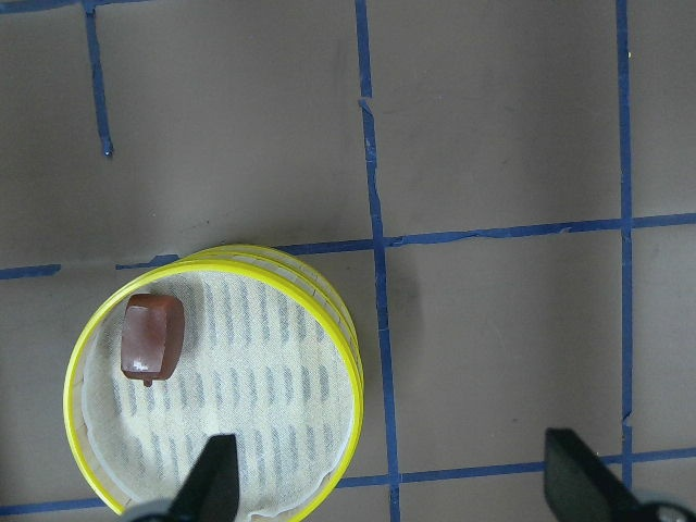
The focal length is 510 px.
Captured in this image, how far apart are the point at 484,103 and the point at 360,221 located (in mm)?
156

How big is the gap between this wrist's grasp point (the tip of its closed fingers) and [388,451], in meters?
0.368

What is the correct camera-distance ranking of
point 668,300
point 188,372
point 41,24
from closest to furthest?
point 188,372 < point 41,24 < point 668,300

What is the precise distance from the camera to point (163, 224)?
472mm

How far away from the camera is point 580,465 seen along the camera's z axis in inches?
4.85

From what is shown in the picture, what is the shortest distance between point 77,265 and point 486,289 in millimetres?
388

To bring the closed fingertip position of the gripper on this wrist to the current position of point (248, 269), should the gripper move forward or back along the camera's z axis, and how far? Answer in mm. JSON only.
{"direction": "forward", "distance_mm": 198}

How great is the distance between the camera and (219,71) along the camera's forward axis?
1.496ft

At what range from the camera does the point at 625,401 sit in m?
0.500

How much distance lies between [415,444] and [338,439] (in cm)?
12.7

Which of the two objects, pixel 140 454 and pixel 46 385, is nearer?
pixel 140 454

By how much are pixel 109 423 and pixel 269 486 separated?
138 millimetres

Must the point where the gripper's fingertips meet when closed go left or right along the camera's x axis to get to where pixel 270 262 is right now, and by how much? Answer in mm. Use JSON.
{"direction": "left", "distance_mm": 76}

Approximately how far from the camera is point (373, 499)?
1.669 ft

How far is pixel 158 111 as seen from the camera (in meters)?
0.459

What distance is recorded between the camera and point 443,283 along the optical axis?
483 mm

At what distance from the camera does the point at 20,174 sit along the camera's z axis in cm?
46.4

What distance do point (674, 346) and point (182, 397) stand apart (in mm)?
464

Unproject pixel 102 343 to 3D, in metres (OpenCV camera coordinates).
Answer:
(-0.188, 0.062, 0.383)

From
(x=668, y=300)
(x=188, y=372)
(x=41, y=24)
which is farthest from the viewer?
(x=668, y=300)

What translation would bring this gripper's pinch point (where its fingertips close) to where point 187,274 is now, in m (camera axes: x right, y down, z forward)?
(-0.136, -0.047, 0.227)

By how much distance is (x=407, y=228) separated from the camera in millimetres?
476

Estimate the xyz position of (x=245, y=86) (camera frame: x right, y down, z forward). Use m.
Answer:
(-0.095, -0.158, 0.458)

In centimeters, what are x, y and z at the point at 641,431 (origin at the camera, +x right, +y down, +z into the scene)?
(29.1, 17.0, 50.5)

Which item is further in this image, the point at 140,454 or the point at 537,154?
the point at 537,154

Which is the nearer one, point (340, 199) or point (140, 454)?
point (140, 454)

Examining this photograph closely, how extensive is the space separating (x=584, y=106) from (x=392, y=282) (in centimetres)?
24.0
